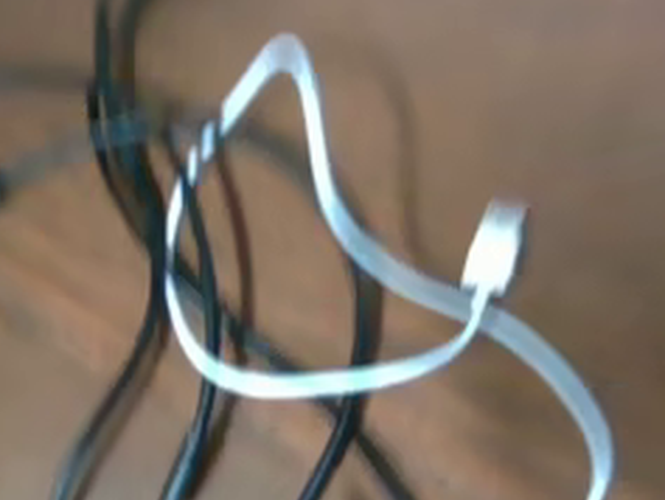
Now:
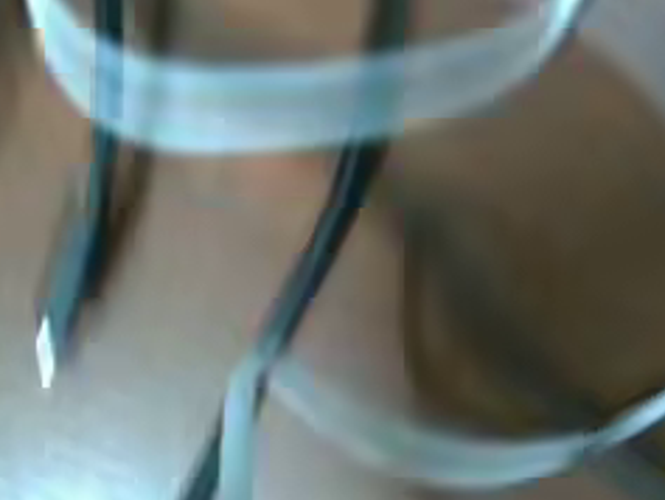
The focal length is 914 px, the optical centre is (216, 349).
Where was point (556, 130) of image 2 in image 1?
[461, 406]
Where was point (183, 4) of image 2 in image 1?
[254, 326]
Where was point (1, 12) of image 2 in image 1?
[151, 325]
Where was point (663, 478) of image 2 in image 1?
out of view
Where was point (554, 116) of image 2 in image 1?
[459, 399]
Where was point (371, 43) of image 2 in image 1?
[358, 353]
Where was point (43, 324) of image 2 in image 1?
out of view
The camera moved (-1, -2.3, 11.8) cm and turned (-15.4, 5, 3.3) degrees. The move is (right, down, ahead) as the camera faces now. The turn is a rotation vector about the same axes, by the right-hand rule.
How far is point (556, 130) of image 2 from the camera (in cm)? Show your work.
Same point in image 1: (461, 406)
Lens distortion: small
With the camera's turn undone = (461, 406) rotated by (15.4, -5, -3.3) degrees = (377, 147)
Shift in x = 377 - 556 = -179 px
Pixels from centre = 377 - 216 = 161 px
Depth = (focal length * move right - pixels from centre * move ahead) / shift = (914 * (-1) - 161 * 11.8) / (-179) = (-914 - 1899.8) / (-179) = -2813.8 / (-179) = 15.7 cm
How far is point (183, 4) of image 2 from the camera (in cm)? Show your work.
Same point in image 1: (254, 326)
Lens distortion: small
With the camera's turn undone = (254, 326) rotated by (15.4, -5, -3.3) degrees = (165, 72)
Shift in y = 72 - 4 = 68 px
Pixels from centre = 72 - 349 = -277 px
Depth = (focal length * move down - pixels from centre * move ahead) / shift = (914 * (-2.3) - (-277) * 11.8) / 68 = (-2102.2 - (-3268.6)) / 68 = 1166.4 / 68 = 17.2 cm
